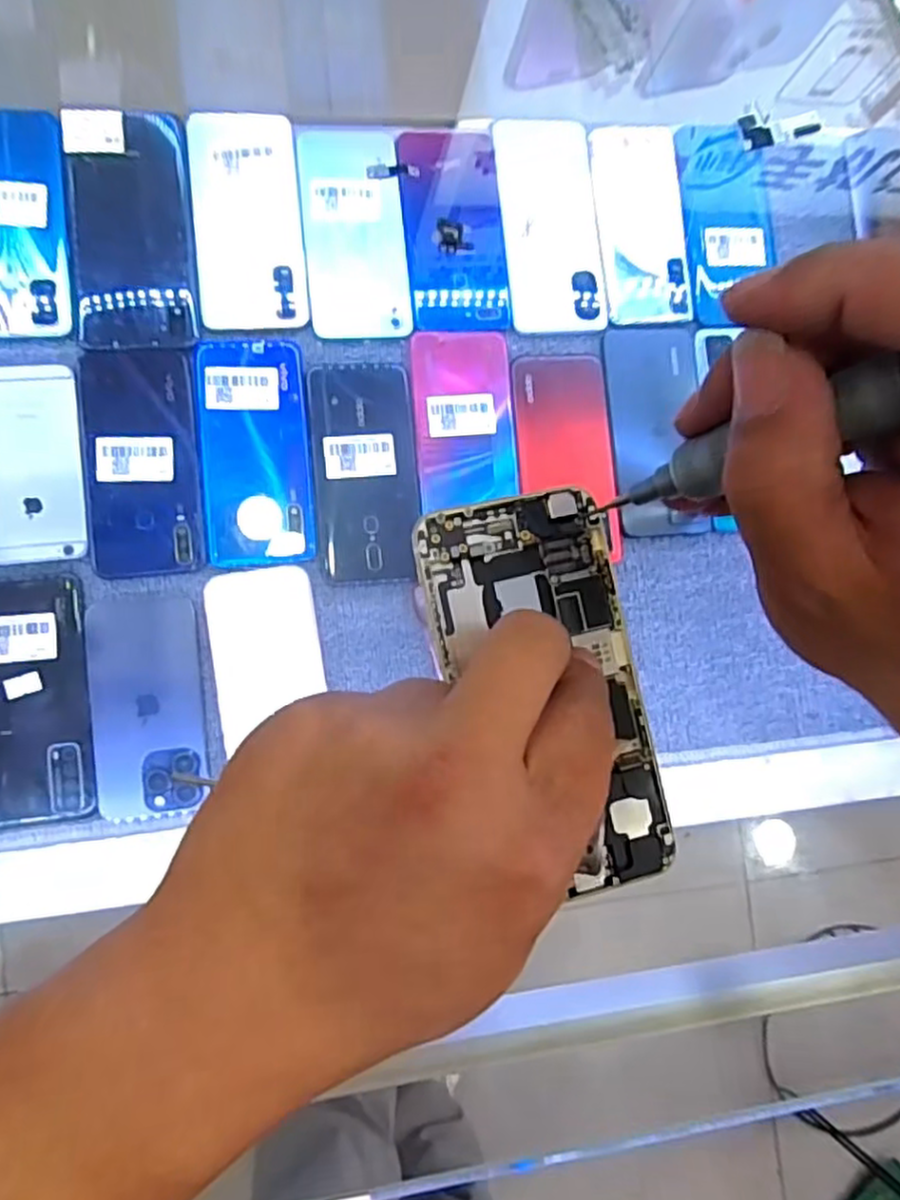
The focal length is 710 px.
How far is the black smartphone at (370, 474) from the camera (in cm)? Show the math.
Opposite edges: (357, 364), (374, 582)
Real size across the line of sight ≈ 16.0 cm
Size in pixels = √((374 - 357)² + (582 - 364)²) = 219 px
Depth = focal length · real size / size in pixels = 710 · 16.0 / 219 = 51.9 cm
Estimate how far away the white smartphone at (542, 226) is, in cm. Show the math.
Opposite edges: (538, 121), (562, 334)
Real size across the line of sight ≈ 16.7 cm
Size in pixels = √((562 - 538)² + (334 - 121)²) = 214 px
Depth = focal length · real size / size in pixels = 710 · 16.7 / 214 = 55.4 cm
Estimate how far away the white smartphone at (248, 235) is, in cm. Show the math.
Opposite edges: (238, 112), (256, 331)
Real size across the line of sight ≈ 15.9 cm
Size in pixels = √((256 - 238)² + (331 - 112)²) = 220 px
Depth = focal length · real size / size in pixels = 710 · 15.9 / 220 = 51.3 cm
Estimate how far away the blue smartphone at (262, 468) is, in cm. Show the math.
Opposite edges: (248, 340), (262, 566)
Real size across the line of sight ≈ 16.3 cm
Size in pixels = √((262 - 248)² + (566 - 340)²) = 226 px
Depth = focal length · real size / size in pixels = 710 · 16.3 / 226 = 51.2 cm
